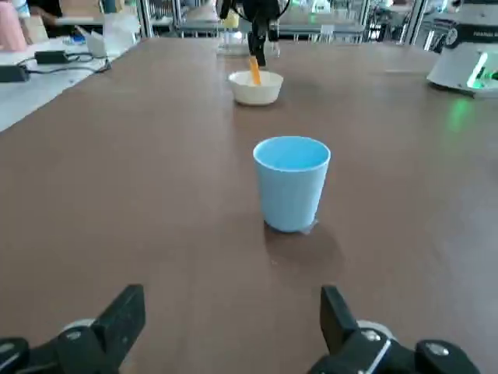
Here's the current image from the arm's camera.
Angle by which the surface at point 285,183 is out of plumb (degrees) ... 2°
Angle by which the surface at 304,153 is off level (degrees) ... 73°
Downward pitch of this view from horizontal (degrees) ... 35°
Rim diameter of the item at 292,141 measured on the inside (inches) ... 2.7 inches
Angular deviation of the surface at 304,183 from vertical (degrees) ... 2°
